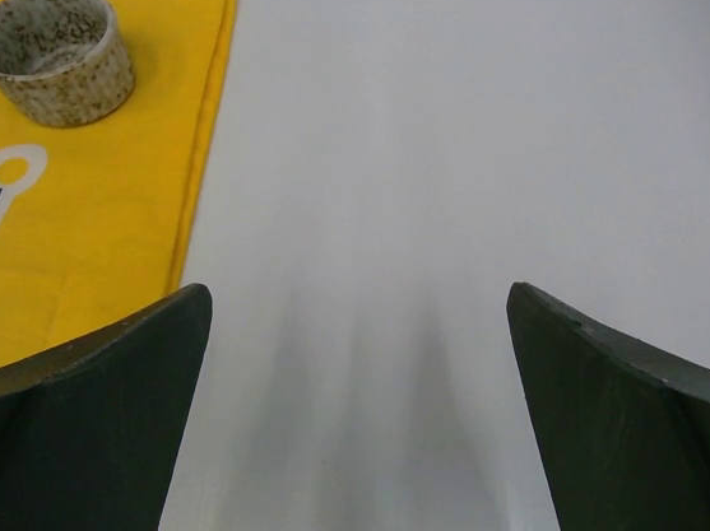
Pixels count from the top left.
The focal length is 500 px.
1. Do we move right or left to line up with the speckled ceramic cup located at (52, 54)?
Left
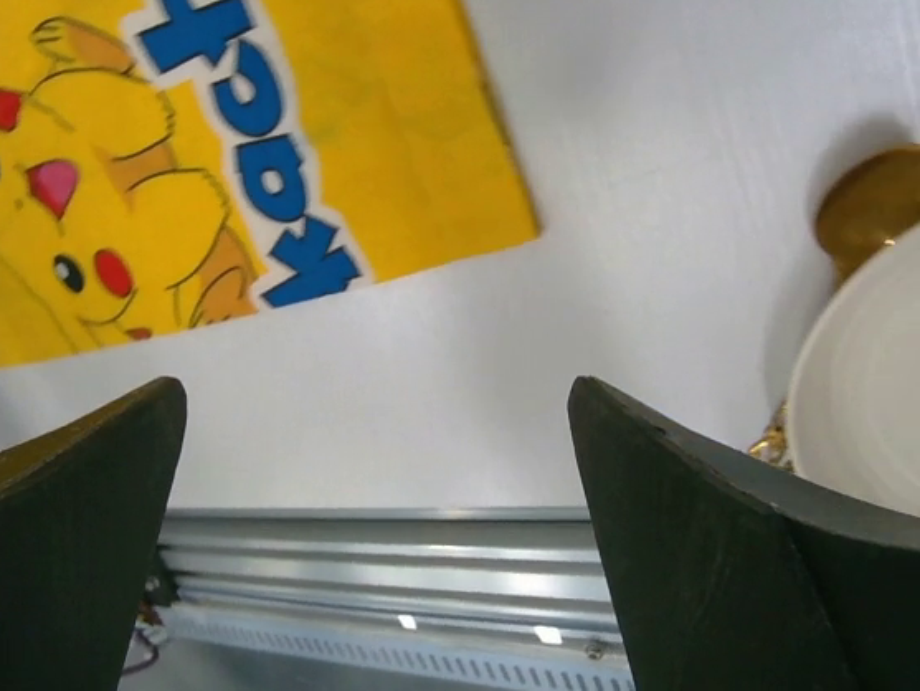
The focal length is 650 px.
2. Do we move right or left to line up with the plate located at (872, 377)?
Right
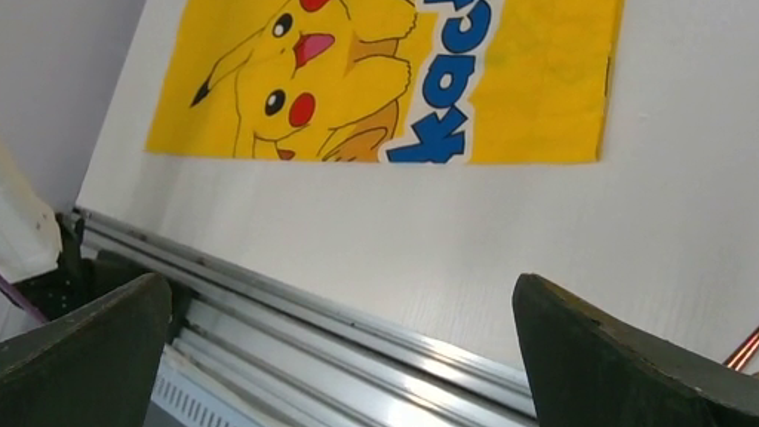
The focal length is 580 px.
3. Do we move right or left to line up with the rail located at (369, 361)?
Right
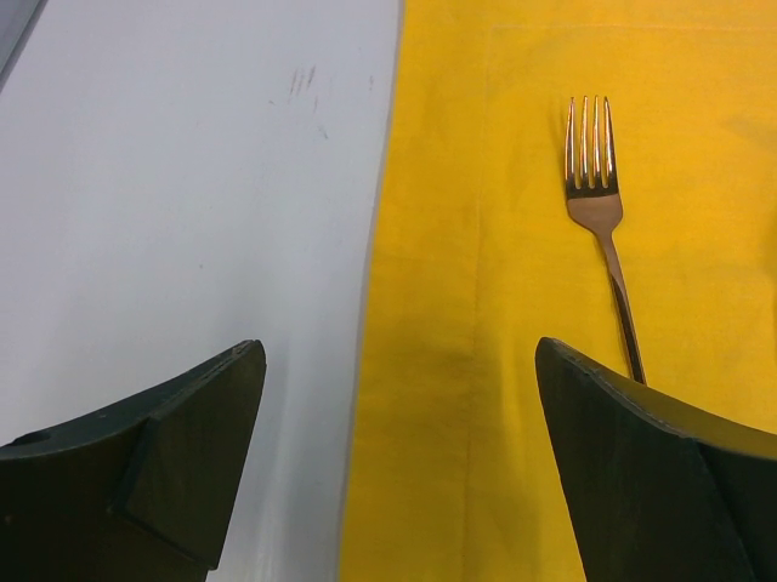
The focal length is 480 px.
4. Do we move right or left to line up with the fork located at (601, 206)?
Right
